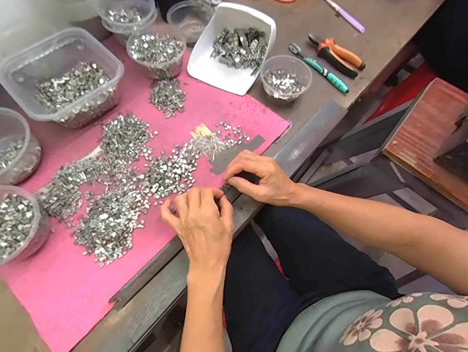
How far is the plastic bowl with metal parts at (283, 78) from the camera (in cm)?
49.9
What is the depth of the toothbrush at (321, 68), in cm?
54.9
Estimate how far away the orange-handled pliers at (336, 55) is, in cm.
56.1
